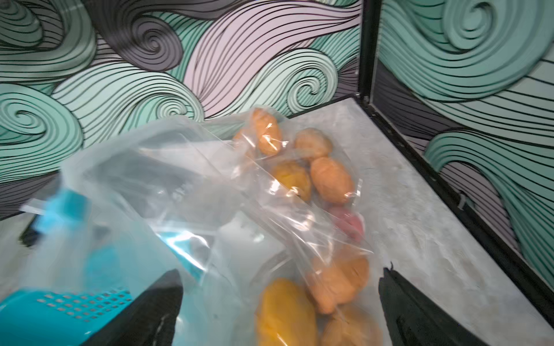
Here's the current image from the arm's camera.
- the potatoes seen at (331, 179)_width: 6 centimetres
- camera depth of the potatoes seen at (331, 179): 31 centimetres
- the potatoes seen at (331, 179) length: 8 centimetres
